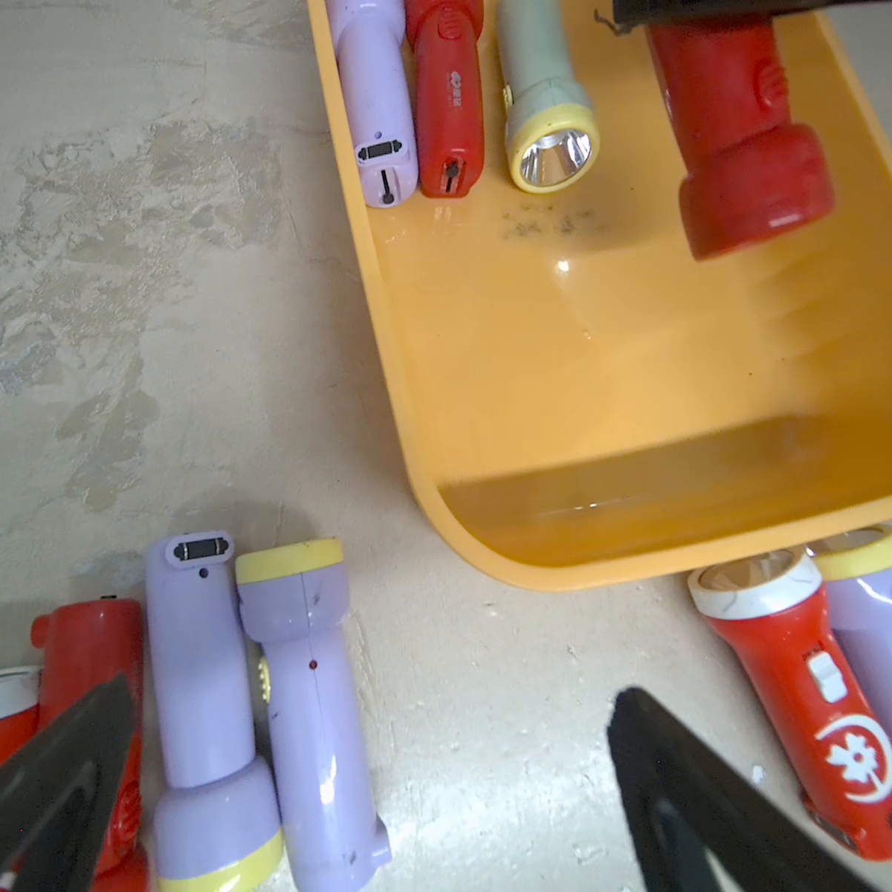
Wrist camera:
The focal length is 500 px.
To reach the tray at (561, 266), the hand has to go right.
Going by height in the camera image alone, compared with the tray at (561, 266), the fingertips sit lower.
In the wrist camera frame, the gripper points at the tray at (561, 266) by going up.
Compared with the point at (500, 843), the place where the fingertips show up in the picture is higher.
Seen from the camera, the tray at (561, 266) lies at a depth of 28 cm.
